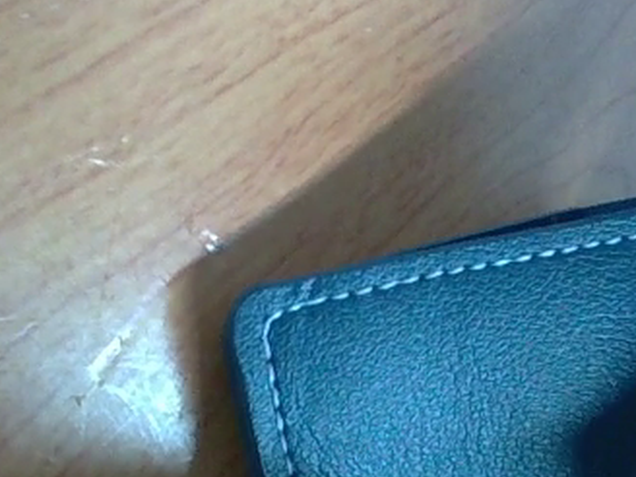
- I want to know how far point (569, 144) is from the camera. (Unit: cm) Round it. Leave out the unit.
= 14
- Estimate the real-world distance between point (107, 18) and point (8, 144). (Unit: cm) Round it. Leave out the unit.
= 2
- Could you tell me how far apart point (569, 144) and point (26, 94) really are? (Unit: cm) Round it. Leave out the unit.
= 10
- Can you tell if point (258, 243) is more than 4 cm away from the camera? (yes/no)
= Yes
